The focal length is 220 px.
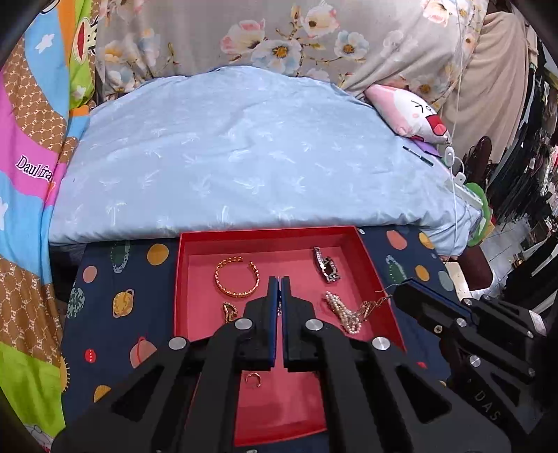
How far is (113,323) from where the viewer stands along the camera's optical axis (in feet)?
0.633

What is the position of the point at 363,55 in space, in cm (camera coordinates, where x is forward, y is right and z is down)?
(70.7, 39.4, -80.0)

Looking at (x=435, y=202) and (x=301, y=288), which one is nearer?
(x=301, y=288)

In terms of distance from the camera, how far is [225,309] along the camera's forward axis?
23.2cm

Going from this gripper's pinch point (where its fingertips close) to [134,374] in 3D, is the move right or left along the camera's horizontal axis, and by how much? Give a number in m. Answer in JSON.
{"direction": "left", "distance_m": 0.047}

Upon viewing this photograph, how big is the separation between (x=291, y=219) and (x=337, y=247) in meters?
0.090

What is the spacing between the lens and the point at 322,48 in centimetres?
69.4

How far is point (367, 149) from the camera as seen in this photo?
543 millimetres

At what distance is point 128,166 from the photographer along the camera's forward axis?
0.320 meters

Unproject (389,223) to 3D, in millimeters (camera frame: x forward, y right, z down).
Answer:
(377, 212, -5)

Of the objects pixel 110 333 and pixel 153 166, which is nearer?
pixel 110 333

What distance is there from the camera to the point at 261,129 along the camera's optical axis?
484 mm

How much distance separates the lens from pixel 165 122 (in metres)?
0.449

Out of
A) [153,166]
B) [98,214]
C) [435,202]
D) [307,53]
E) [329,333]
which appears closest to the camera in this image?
[329,333]

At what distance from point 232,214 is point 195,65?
0.846 m

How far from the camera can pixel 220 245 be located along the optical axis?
0.906 feet

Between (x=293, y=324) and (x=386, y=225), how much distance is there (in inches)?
14.58

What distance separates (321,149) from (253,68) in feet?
2.045

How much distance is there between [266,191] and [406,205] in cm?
29.8

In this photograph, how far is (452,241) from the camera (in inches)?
17.53

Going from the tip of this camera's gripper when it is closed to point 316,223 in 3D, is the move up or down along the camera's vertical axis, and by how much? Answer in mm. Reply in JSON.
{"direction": "up", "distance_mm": 39}

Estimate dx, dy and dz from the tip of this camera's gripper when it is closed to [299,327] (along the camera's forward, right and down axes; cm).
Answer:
(-5.0, 0.8, 0.6)

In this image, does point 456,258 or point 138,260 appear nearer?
point 138,260

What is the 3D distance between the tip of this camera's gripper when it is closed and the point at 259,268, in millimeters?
161

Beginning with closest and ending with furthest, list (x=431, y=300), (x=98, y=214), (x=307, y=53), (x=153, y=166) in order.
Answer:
(x=431, y=300)
(x=98, y=214)
(x=153, y=166)
(x=307, y=53)

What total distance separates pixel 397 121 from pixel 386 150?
0.945 feet

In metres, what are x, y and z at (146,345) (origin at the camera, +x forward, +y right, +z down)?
(0.190, -0.158, 0.142)
